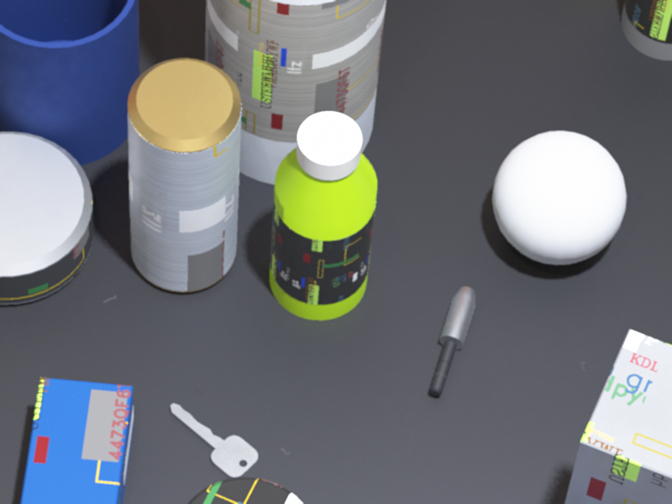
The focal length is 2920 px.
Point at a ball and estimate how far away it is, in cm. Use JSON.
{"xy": [559, 197], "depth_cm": 142.6}
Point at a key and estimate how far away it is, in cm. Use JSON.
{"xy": [223, 449], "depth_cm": 140.9}
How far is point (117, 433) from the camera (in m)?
1.37
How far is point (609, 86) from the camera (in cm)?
153.7
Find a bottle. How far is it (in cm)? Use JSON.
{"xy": [322, 220], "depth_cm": 137.7}
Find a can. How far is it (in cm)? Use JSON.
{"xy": [184, 173], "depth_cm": 136.2}
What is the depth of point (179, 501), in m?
1.40
